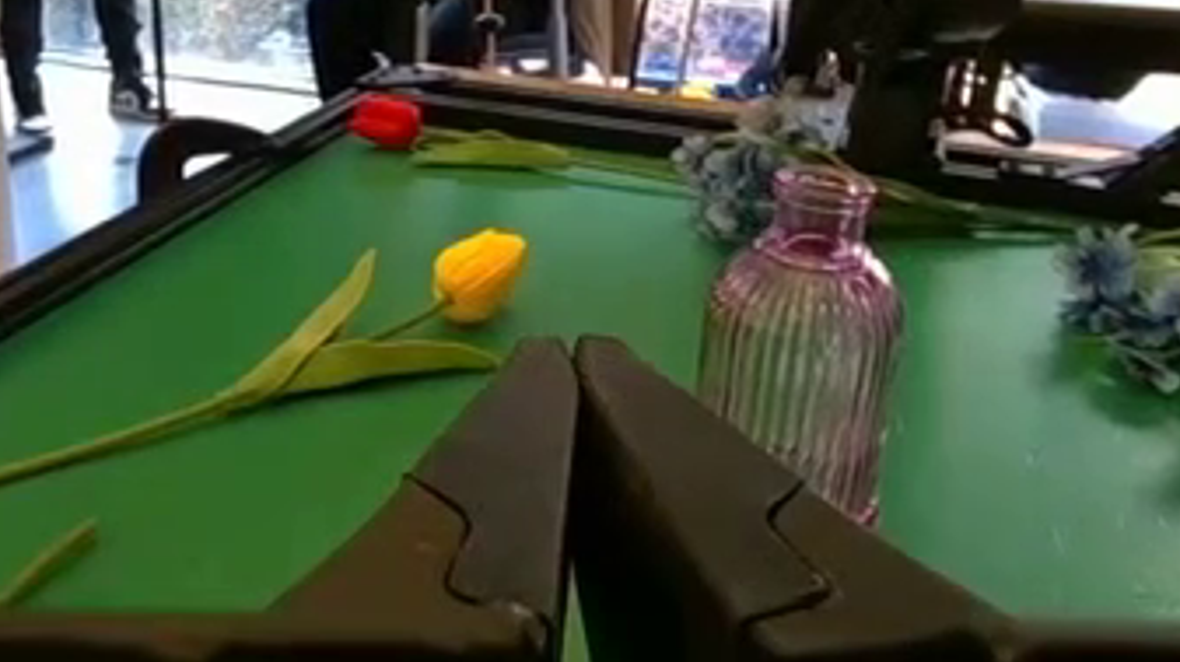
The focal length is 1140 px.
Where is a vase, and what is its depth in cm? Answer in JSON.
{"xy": [803, 302], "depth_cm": 34.9}
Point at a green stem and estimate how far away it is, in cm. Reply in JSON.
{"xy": [75, 544], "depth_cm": 36.5}
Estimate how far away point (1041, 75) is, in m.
1.09
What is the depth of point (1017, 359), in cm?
51.1
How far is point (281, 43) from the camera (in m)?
3.30
